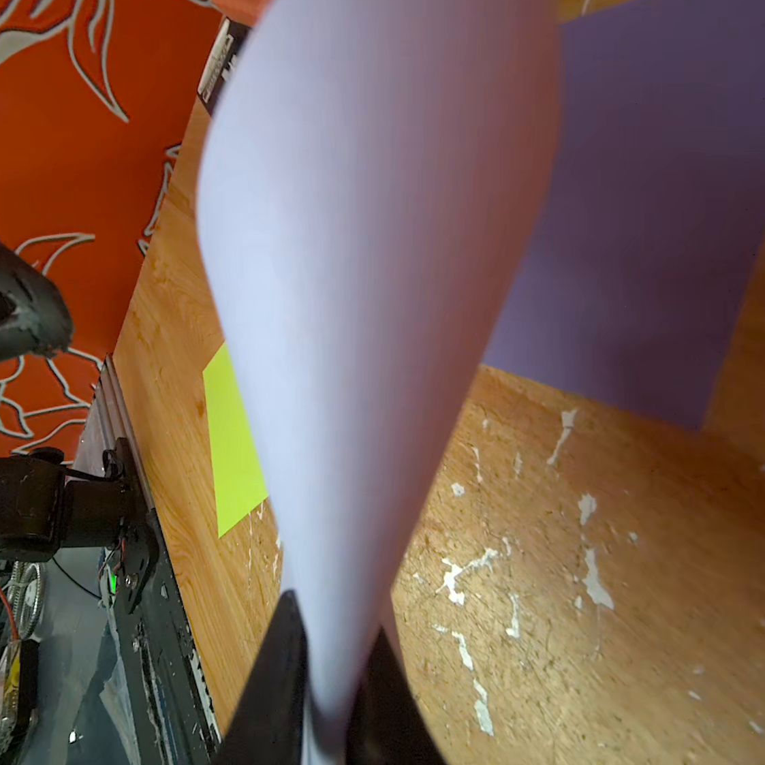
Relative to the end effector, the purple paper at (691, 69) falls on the right.
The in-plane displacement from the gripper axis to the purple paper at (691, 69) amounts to 13.0 cm to the right and 9.9 cm up.
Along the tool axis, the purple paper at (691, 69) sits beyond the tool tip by 12.5 cm.
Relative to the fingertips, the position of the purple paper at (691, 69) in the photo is higher.
